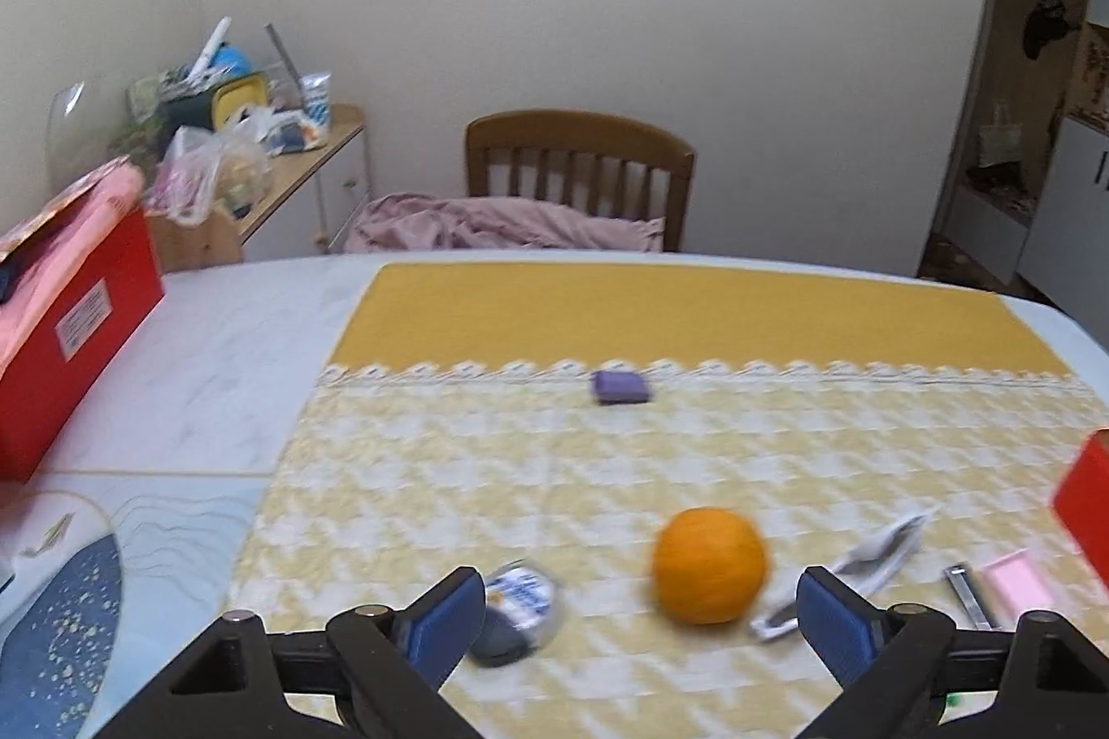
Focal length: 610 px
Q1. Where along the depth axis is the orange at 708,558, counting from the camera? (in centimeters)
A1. 25.4 cm

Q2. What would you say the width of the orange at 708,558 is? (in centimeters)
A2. 5.1 cm

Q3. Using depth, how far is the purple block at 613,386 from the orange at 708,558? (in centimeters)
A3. 17.1 cm

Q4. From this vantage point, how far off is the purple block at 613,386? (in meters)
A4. 0.396 m

